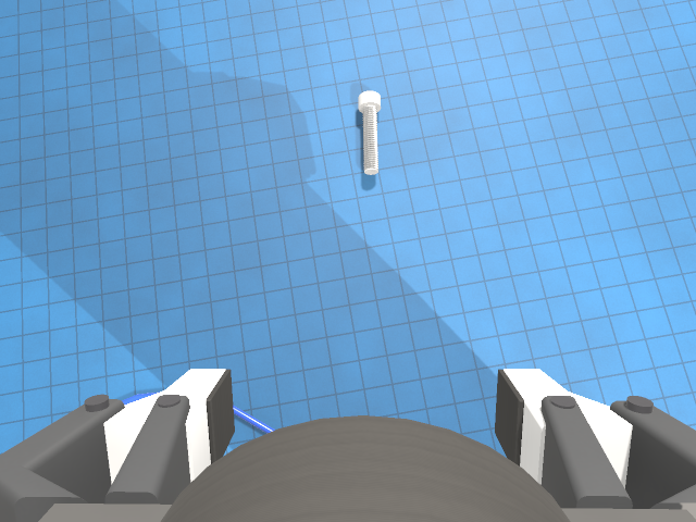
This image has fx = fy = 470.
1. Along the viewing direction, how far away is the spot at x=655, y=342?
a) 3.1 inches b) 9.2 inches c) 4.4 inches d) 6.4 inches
b) 9.2 inches
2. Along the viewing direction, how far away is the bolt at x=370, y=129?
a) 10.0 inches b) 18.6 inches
a) 10.0 inches
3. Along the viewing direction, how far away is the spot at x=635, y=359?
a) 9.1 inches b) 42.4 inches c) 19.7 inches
a) 9.1 inches
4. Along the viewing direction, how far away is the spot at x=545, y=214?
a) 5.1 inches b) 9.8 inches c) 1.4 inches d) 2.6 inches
b) 9.8 inches
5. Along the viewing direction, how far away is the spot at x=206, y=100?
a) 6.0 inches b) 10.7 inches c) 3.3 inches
b) 10.7 inches
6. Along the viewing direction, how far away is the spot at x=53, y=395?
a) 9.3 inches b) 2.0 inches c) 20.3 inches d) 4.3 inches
a) 9.3 inches
